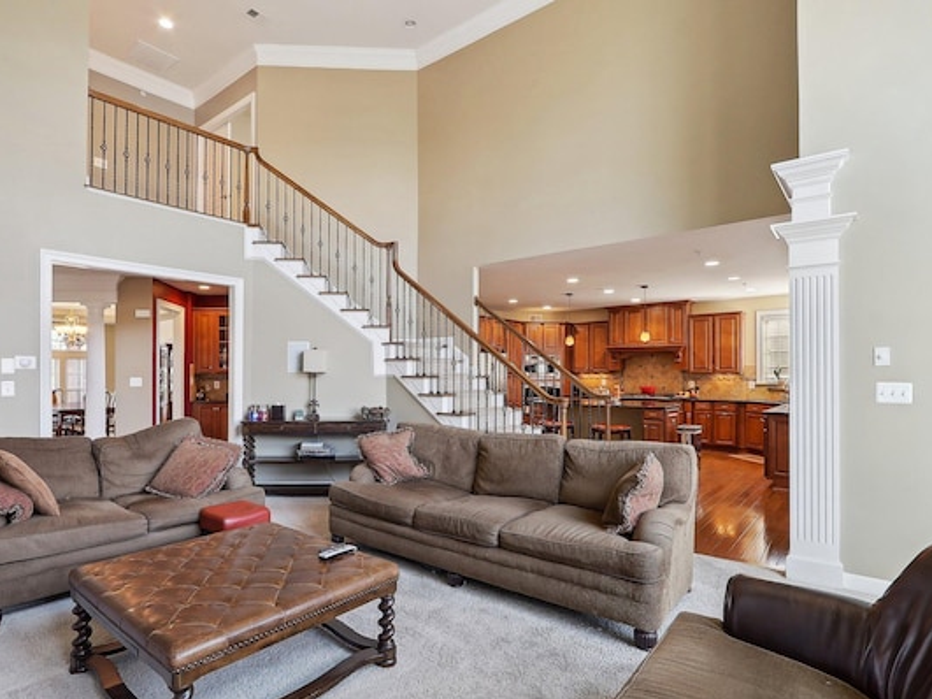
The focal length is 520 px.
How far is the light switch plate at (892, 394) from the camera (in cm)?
307.8
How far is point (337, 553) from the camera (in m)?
2.50
